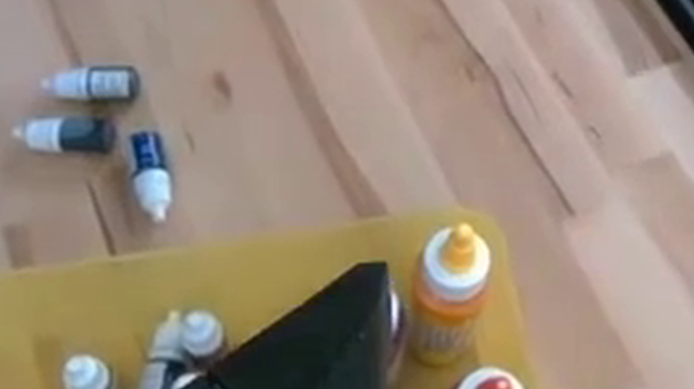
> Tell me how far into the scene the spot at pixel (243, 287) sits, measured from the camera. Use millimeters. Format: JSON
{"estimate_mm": 445}
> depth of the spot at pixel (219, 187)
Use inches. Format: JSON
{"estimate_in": 18.6}
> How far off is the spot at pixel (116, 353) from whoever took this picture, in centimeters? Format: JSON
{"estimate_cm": 43.4}
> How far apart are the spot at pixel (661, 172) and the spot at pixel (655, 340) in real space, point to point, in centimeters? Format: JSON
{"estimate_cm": 10.2}
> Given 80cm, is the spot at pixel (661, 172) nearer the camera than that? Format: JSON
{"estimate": true}
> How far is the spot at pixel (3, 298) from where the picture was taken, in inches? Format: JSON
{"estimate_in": 16.1}
